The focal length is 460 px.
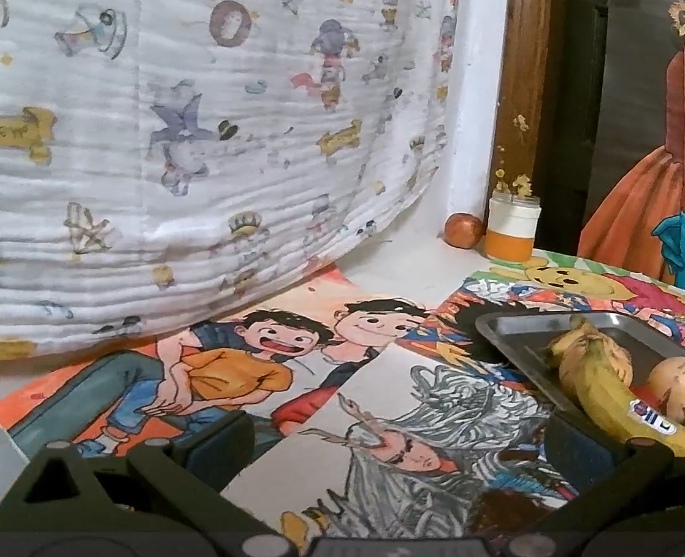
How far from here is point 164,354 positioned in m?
0.302

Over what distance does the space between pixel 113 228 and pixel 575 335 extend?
0.349 m

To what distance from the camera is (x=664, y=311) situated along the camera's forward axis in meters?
0.447

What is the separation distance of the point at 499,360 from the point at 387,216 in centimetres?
24.9

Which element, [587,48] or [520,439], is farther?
[587,48]

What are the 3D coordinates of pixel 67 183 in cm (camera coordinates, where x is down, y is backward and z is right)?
(-5.4, -21.7, -15.5)

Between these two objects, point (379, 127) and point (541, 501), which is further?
point (379, 127)

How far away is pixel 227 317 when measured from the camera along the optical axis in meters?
0.369

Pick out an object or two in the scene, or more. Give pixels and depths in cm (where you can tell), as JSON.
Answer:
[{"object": "patterned cloth", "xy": [150, 94], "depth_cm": 24.4}, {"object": "tray", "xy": [508, 329]}]

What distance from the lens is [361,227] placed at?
0.507m

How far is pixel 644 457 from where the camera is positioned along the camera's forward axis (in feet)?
0.243

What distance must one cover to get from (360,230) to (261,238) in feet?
0.559

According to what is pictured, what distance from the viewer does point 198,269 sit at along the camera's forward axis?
31.0 centimetres

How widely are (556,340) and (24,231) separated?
1.237 ft

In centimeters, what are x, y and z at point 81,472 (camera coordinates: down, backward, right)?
(3.7, -7.4, -5.3)

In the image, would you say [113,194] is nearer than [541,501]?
No

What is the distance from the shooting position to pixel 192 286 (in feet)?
1.012

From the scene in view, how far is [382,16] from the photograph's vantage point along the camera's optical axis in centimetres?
41.6
